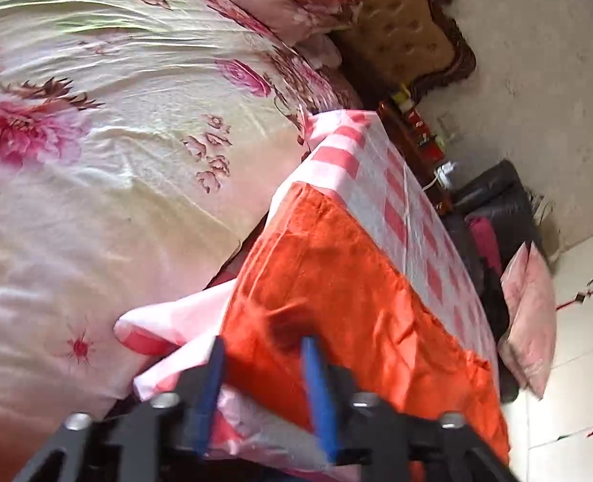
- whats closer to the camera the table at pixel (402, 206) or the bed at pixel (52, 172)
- The closer one is the bed.
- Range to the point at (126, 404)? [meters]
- The camera is 0.186 m from the point at (126, 404).
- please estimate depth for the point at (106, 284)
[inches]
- Maybe 8.1 in.
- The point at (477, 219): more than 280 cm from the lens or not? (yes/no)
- no
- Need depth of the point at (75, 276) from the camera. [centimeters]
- It's roughly 18.6 cm from the lens.
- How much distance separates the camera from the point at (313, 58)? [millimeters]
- It's 1012 mm away.
